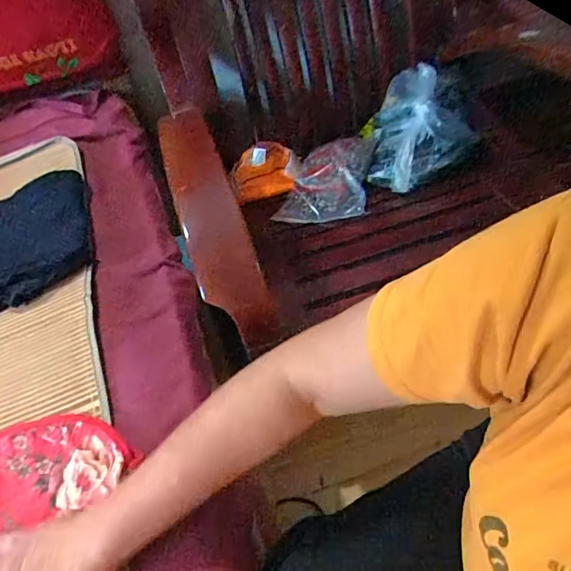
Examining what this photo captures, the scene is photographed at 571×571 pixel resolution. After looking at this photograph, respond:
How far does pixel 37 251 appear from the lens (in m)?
0.639

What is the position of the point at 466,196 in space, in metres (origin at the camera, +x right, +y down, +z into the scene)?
(0.314, -0.155, 0.811)

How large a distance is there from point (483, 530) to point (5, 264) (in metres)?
0.639

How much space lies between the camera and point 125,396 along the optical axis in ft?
1.727

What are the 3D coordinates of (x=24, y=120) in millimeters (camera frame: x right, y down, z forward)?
(-494, -313, 884)

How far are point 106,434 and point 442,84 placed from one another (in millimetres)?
784

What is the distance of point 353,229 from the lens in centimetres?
81.8

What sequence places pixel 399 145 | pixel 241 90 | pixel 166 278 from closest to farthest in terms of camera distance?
pixel 166 278 → pixel 399 145 → pixel 241 90

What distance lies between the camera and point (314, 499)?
83.9 cm

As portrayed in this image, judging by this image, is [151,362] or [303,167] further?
[303,167]

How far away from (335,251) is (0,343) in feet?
1.646

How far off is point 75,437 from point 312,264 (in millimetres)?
429

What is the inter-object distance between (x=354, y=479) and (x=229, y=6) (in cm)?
94.3

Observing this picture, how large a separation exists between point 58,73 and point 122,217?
1.466ft

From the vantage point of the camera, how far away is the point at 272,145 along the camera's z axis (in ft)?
3.000

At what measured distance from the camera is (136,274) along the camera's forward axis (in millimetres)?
646

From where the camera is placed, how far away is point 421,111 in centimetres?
81.0

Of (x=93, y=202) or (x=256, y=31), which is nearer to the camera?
(x=93, y=202)

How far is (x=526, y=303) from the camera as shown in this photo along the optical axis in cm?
24.5

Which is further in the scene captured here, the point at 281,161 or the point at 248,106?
the point at 248,106

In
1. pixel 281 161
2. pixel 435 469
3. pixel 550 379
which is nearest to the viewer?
pixel 550 379

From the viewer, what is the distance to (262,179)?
3.022 feet

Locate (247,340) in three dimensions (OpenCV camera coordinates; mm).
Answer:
(-59, 85, 718)
